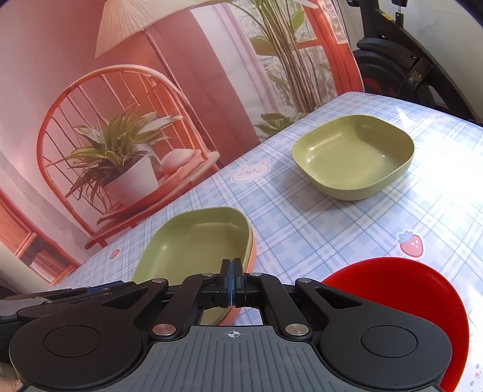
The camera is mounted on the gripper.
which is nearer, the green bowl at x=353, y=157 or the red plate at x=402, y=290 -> The red plate is closest.
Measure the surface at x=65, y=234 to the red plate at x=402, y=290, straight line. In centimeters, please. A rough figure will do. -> About 73 centimeters.
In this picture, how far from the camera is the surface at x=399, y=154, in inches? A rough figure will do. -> Around 9 inches.
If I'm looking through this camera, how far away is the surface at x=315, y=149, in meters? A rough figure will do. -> 0.30 meters, roughly.
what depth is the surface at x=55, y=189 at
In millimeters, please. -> Estimated at 454 millimeters.
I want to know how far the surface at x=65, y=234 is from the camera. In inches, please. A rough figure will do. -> Its depth is about 21 inches.
